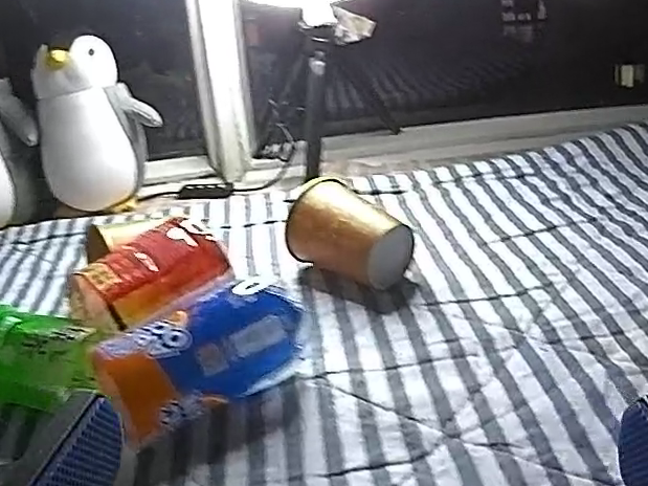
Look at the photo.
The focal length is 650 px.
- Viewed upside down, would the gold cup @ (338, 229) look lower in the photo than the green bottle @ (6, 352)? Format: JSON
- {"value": "yes"}
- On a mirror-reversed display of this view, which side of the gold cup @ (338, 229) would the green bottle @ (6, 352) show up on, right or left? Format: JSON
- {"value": "right"}
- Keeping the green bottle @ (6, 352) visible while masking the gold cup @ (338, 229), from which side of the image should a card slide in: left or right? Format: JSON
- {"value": "right"}
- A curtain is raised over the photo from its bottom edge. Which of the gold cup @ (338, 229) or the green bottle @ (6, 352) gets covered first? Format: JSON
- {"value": "the green bottle"}
